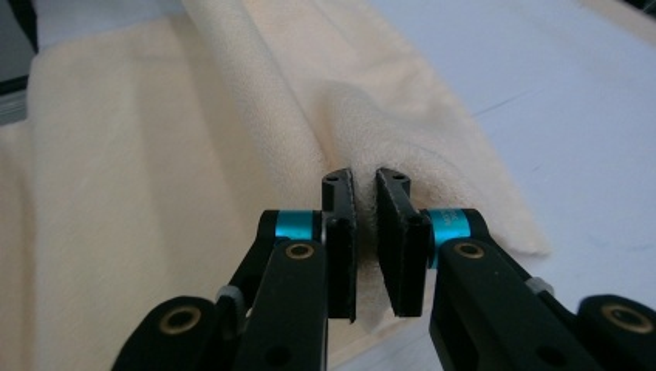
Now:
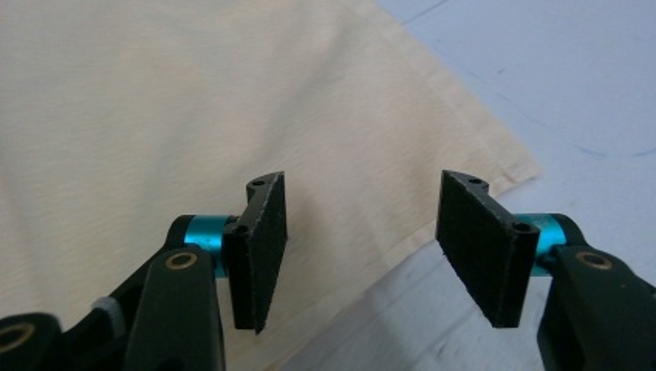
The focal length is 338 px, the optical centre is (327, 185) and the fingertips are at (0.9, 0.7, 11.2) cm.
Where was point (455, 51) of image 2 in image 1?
[505, 145]
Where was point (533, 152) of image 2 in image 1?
[551, 234]
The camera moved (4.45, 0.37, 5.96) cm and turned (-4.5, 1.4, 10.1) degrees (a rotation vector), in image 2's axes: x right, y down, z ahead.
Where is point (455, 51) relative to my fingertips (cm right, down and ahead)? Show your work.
Match in image 1: (505, 145)
Lens distortion: small
Without the rotation = (505, 145) rotated by (4.5, -1.4, -10.1) degrees = (485, 88)
Shift in y = 88 − 51 = 37 px
Pixels from centre = 88 − 185 = -97 px
Depth = (focal length × move down − pixels from centre × move ahead) ÷ shift = (338 × 0.37 − (-97) × 5.96) ÷ 37 = (125.06 − (-578.12)) ÷ 37 = 703.18 ÷ 37 = 19.0 cm
Right of the camera = (x − centre x) × depth ÷ focal length = (455 − 327) × 19.0 ÷ 338 = 7.2 cm
Down from the camera = (y − centre y) × depth ÷ focal length = (51 − 185) × 19.0 ÷ 338 = -7.5 cm
From the fingertips = (right, down, depth) − fingertips = (7.2, -7.5, 19.0) − (0.9, 0.7, 11.2) = (6.3, -8.2, 7.8) cm
Between the fingers? no
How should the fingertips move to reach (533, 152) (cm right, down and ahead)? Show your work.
Match in image 1: (551, 234)
Lens distortion: small
Without the rotation = (551, 234) rotated by (4.5, -1.4, -10.1) degrees = (541, 168)
Shift in y = 168 − 152 = 16 px
Pixels from centre = 168 − 185 = -17 px
Depth = (focal length × move down − pixels from centre × move ahead) ÷ shift = (338 × 0.37 − (-17) × 5.96) ÷ 16 = (125.06 − (-101.32)) ÷ 16 = 226.38 ÷ 16 = 14.1 cm
Right of the camera = (x − centre x) × depth ÷ focal length = (533 − 327) × 14.1 ÷ 338 = 8.6 cm
Down from the camera = (y − centre y) × depth ÷ focal length = (152 − 185) × 14.1 ÷ 338 = -1.4 cm
From the fingertips = (right, down, depth) − fingertips = (8.6, -1.4, 14.1) − (0.9, 0.7, 11.2) = (7.7, -2.1, 2.9) cm
Between the fingers? no
